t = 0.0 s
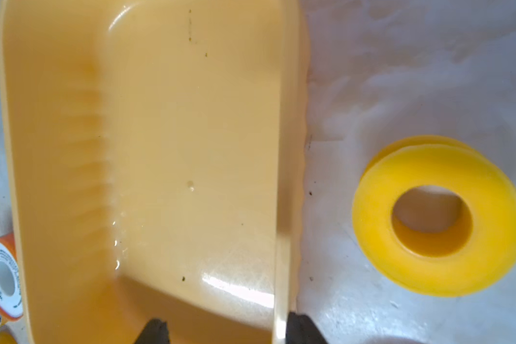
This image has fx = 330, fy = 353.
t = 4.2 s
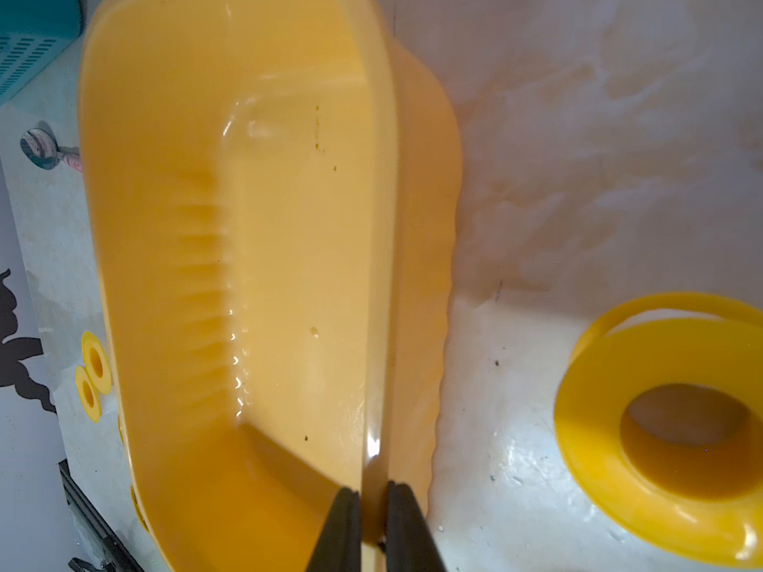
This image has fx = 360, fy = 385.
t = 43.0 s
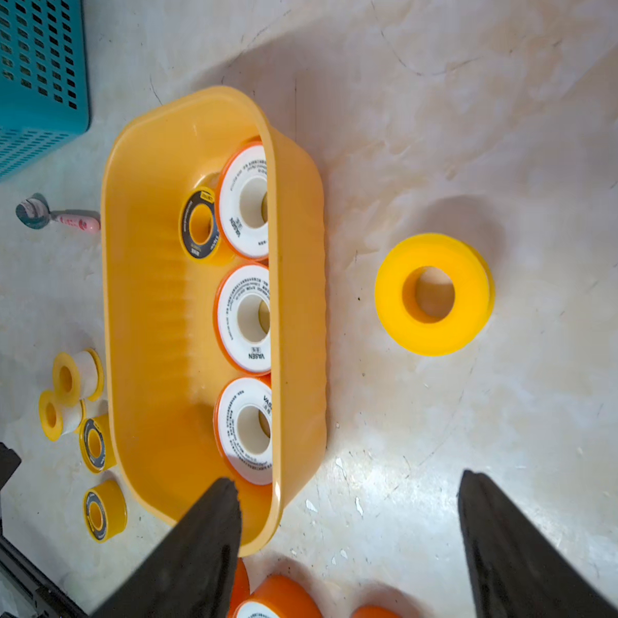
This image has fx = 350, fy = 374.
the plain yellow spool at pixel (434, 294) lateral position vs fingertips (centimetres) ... 4.6 to the right
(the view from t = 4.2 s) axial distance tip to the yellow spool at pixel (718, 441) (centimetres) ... 1.2
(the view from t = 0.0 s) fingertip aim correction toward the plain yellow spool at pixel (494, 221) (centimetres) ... 9.5 to the right and 1.4 up
